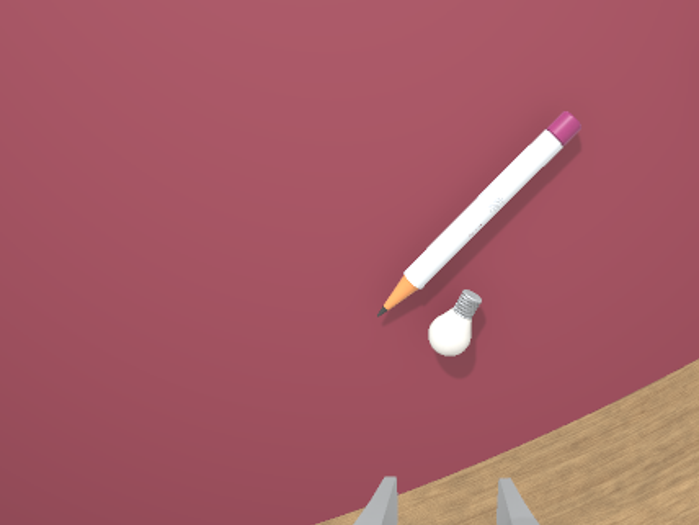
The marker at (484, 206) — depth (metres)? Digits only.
0.258
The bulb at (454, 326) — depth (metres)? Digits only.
0.273
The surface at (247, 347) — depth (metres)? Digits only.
0.309
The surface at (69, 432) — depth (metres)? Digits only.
0.346
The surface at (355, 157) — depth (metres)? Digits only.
0.267
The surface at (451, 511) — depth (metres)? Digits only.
1.249
